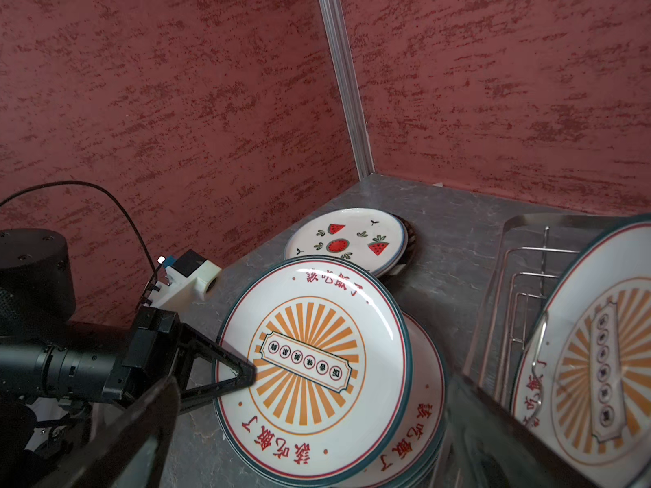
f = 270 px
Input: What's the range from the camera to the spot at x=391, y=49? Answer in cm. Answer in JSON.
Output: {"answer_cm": 56.2}
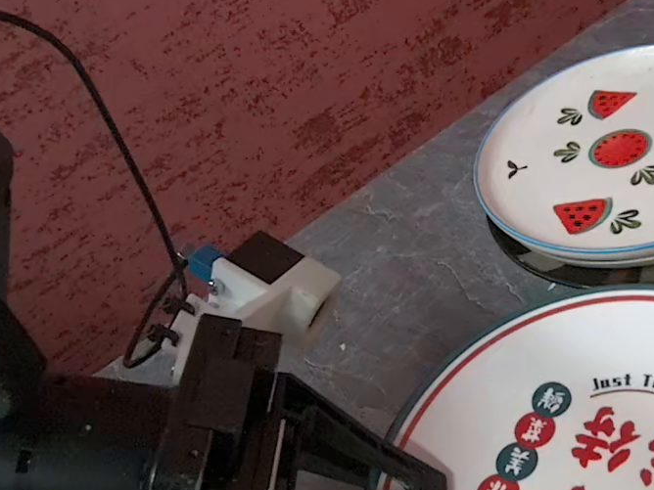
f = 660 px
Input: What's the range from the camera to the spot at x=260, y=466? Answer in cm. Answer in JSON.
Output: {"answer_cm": 24.6}
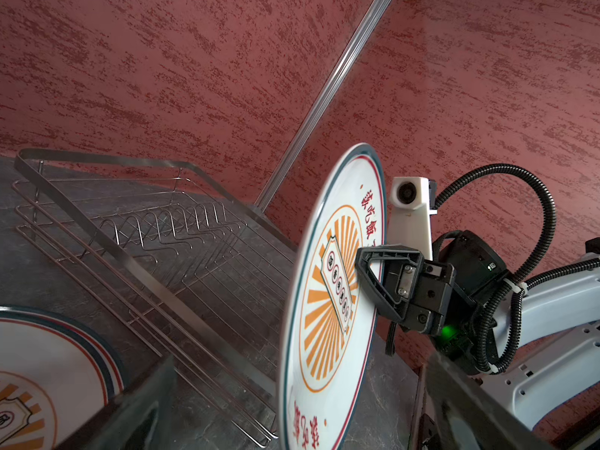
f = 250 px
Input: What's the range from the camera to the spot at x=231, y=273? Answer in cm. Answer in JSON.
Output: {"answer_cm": 51.5}
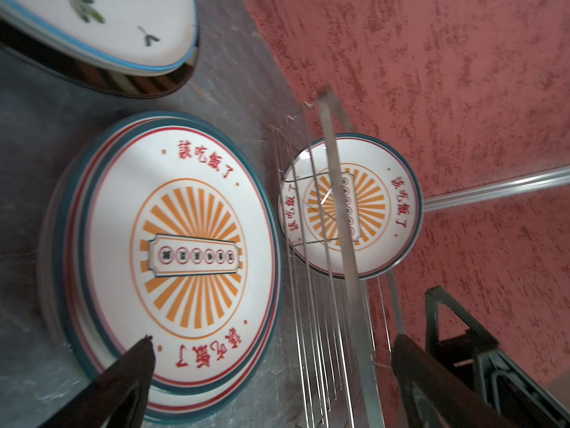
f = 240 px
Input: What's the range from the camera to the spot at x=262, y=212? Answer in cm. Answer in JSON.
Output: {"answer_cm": 26.0}
